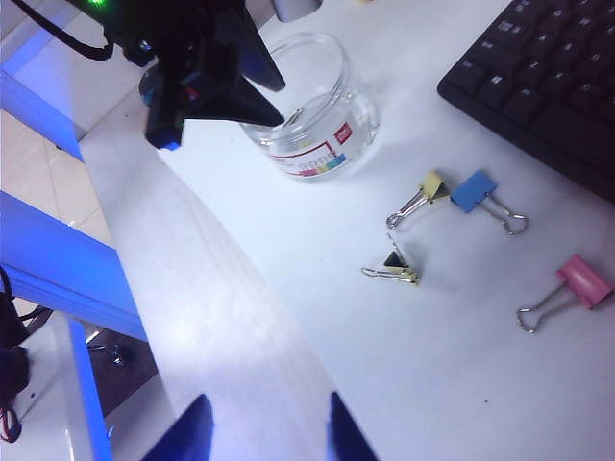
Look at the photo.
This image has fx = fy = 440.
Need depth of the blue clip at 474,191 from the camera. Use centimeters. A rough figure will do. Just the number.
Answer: 29
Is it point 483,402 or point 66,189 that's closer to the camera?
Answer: point 483,402
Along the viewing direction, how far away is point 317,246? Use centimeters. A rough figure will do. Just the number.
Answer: 33
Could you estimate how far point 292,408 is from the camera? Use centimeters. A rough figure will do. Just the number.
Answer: 35
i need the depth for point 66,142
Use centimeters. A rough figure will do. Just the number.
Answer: 69
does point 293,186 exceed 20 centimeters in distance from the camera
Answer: Yes.
